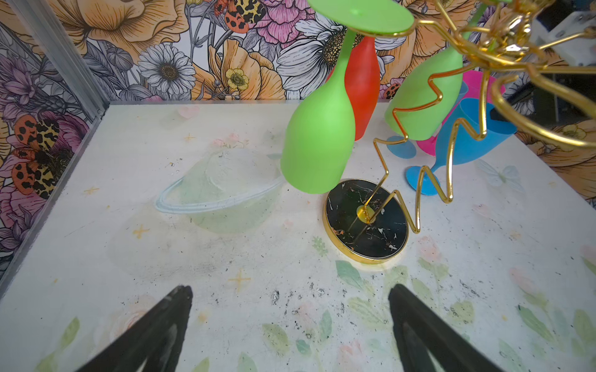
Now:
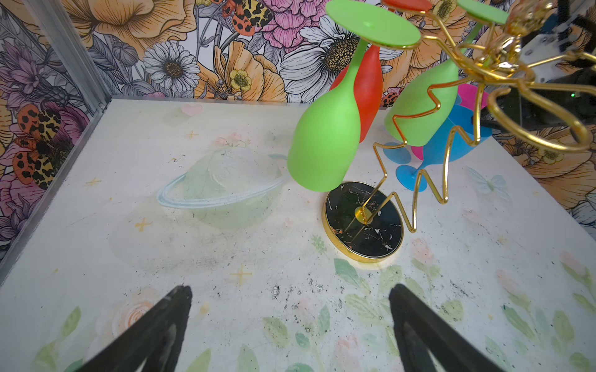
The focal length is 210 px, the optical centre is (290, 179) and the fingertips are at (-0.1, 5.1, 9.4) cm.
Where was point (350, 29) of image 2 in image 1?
[335, 19]
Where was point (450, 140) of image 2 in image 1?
[454, 134]
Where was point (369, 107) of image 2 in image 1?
[366, 101]
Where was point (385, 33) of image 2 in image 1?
[374, 20]
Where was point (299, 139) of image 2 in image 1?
[291, 137]
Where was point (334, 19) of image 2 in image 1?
[316, 9]
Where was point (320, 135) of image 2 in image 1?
[312, 133]
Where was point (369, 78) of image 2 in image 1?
[364, 71]
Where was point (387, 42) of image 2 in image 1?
[376, 30]
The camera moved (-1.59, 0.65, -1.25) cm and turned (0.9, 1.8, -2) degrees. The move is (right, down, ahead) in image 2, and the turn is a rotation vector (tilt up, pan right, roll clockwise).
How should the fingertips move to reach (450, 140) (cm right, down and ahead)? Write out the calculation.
In image 1: (454, 134)
Lens distortion: small
With the camera's turn undone = (454, 134) rotated by (-0.9, -1.8, 2) degrees = (445, 144)
Disparity in x = 445 - 450 = -5 px, too small to triangulate
Depth ~ 23.0 cm
Right of the camera ~ 17.6 cm
Down from the camera ~ -4.0 cm
Offset = (right, down, depth) - fingertips = (17.6, -4.0, 23.0) - (-0.1, 5.1, 9.4) = (17.7, -9.1, 13.6) cm
Would closing now pinch that exact spot? no
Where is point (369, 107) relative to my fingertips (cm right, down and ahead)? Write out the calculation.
In image 1: (366, 101)
Lens distortion: small
With the camera's turn undone = (366, 101) rotated by (-0.9, -1.8, 2) degrees = (361, 108)
Disparity in x = 361 - 369 = -8 px, too small to triangulate
Depth ~ 28.6 cm
Right of the camera ~ 10.8 cm
Down from the camera ~ -9.2 cm
Offset = (right, down, depth) - fingertips = (10.8, -9.2, 28.6) - (-0.1, 5.1, 9.4) = (10.9, -14.3, 19.2) cm
Would closing now pinch that exact spot? no
